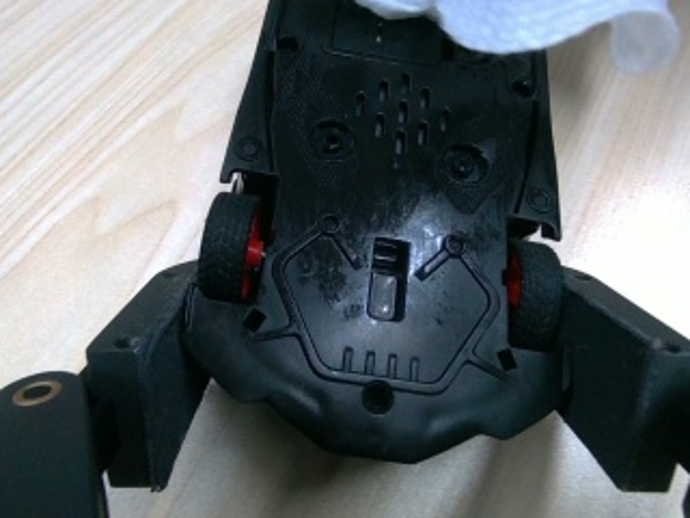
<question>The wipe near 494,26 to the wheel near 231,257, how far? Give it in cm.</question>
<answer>Looks like 7 cm.</answer>
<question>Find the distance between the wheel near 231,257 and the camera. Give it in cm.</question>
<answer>The wheel near 231,257 sits about 7 cm away.</answer>
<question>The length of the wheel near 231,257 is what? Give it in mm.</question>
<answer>I make the wheel near 231,257 about 18 mm.</answer>
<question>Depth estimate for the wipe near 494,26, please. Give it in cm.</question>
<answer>Approximately 9 cm.</answer>
